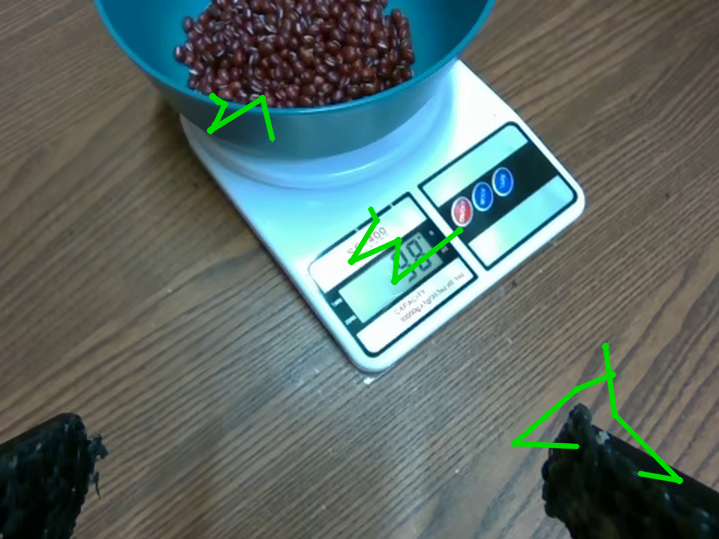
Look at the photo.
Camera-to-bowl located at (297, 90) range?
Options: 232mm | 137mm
232mm
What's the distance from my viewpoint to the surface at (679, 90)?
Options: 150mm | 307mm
307mm
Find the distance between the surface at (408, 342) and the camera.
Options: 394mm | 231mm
231mm
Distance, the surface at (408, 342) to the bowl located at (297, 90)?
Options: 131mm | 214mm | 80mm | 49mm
131mm
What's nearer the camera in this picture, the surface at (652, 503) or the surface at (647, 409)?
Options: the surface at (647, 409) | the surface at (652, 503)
the surface at (652, 503)
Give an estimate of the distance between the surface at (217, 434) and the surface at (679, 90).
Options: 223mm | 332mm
332mm
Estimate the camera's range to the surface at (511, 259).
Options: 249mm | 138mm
249mm
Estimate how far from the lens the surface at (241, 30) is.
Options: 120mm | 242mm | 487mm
242mm
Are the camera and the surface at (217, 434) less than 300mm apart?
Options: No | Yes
Yes
